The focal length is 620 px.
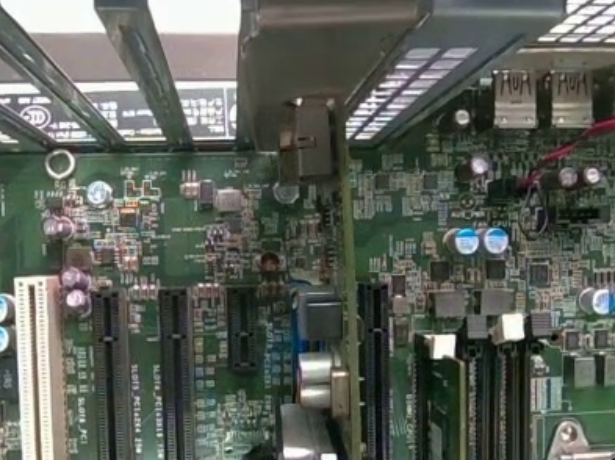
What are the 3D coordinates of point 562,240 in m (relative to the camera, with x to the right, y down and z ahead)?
(0.084, 0.004, 0.207)

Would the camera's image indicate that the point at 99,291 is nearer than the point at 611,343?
Yes

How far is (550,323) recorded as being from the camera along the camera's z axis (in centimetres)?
18.6

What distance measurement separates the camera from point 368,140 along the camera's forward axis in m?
0.188

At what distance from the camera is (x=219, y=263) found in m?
0.194

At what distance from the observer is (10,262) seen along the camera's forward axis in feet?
0.609

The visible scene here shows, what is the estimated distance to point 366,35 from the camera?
0.101 meters

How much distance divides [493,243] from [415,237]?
24mm

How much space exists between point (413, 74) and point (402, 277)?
0.089 metres

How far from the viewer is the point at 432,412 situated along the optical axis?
19.1cm

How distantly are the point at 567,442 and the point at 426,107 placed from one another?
128 millimetres

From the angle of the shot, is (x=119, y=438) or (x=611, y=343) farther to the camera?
(x=611, y=343)

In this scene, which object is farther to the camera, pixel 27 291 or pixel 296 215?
pixel 296 215

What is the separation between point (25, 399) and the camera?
0.173m

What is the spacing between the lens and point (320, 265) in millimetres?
197

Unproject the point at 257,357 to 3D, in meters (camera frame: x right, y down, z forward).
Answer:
(-0.016, 0.041, 0.193)

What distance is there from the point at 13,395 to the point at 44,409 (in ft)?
0.046
